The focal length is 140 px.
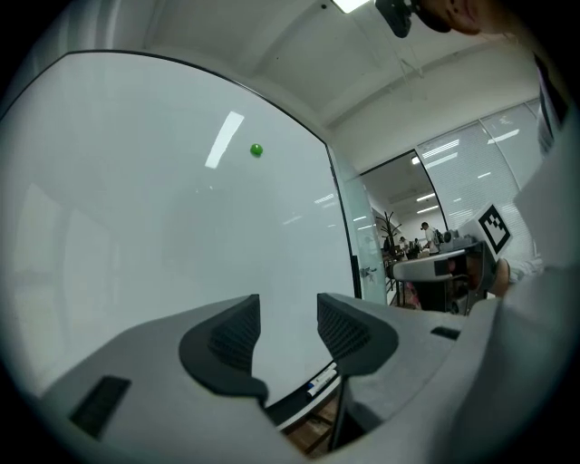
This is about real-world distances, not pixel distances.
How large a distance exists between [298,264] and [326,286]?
0.399ft

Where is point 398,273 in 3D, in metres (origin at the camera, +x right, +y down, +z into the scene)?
(0.147, 0.060, 0.153)

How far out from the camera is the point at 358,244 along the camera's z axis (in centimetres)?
111.7

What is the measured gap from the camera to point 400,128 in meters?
1.50

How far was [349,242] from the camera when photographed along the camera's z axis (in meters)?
0.52

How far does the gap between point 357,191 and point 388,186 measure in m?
2.06

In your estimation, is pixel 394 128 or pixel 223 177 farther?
pixel 394 128

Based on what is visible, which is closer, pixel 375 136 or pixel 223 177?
pixel 223 177

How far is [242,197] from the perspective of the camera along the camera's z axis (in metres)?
0.25

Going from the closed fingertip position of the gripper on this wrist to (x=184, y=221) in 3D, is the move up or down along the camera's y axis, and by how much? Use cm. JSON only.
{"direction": "up", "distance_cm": 6.5}

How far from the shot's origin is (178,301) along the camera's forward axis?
143 mm

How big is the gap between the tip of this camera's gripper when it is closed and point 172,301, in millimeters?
170

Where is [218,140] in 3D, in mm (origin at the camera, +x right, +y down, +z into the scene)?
(-146, -184, 240)

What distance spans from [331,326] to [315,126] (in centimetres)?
298.8

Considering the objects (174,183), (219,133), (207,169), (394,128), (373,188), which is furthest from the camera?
(373,188)

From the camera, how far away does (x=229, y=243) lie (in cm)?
21.3

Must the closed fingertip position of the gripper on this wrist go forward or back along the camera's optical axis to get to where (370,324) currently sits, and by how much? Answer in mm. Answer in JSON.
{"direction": "back", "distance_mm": 63}

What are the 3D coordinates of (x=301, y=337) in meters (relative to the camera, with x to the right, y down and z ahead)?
(0.027, 0.236, 0.253)

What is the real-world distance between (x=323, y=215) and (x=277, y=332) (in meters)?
0.34

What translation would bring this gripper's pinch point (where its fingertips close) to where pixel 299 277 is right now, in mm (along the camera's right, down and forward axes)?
(15, 54, 184)

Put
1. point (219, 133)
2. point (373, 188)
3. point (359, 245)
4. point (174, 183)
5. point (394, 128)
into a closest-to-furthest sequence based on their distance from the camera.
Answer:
point (174, 183), point (219, 133), point (359, 245), point (394, 128), point (373, 188)

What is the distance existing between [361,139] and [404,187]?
6.306 ft

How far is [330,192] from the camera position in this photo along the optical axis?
0.51 metres

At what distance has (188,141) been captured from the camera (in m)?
0.20

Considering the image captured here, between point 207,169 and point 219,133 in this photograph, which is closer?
point 207,169

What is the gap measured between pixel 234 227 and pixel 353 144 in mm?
2696

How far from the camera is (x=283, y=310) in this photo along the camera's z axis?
0.805ft
